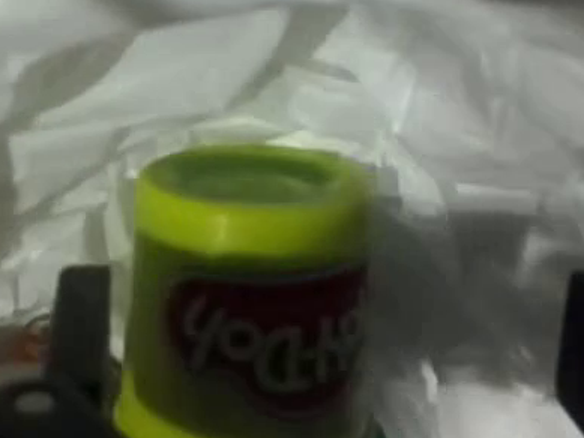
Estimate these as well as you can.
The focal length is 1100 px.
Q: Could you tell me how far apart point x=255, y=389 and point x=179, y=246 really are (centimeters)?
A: 2.5 centimeters
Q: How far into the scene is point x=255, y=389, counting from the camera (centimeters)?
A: 16.8 centimeters
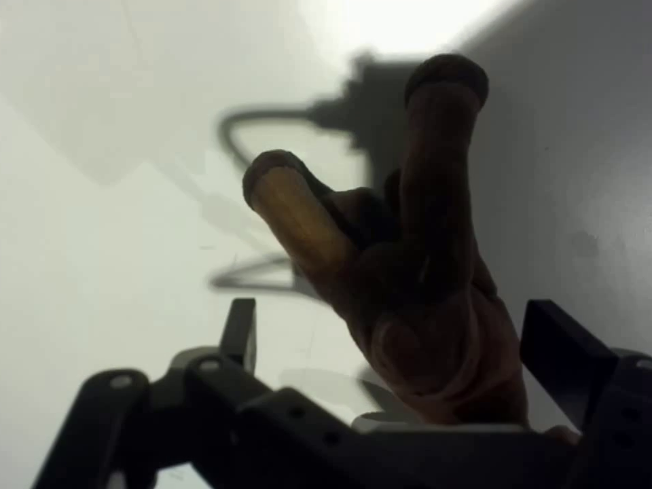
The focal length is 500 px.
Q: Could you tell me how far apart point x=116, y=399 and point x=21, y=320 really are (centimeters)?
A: 27.3 centimeters
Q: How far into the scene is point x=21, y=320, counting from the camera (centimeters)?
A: 31.9 centimeters
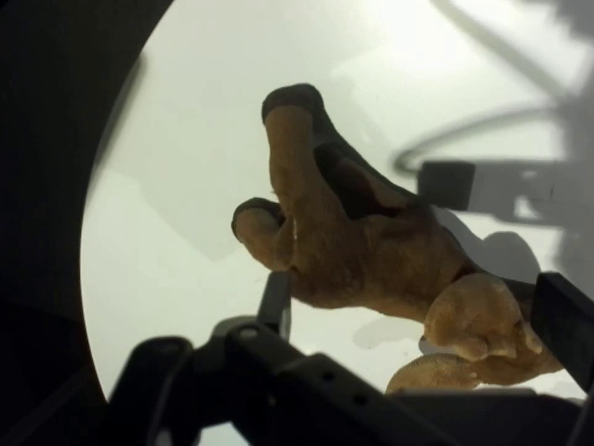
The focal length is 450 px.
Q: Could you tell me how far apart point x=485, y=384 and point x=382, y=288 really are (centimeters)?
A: 9.7 centimeters
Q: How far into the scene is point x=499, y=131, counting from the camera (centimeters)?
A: 23.8 centimeters
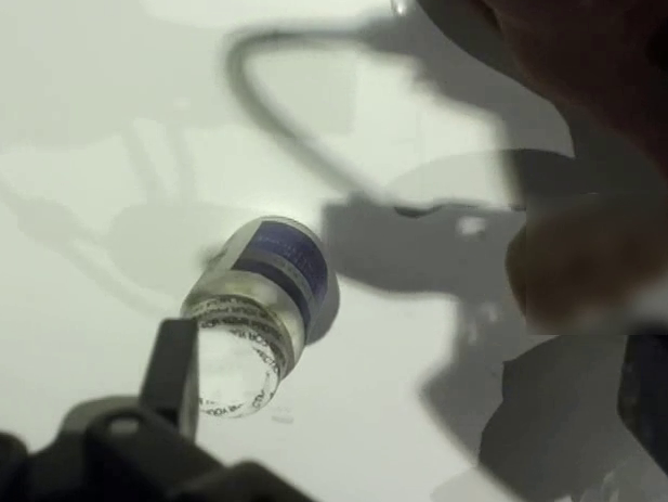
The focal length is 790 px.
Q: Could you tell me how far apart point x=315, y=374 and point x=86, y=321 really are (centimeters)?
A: 11.2 centimeters
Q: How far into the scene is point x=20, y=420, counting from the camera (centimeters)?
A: 40.2 centimeters
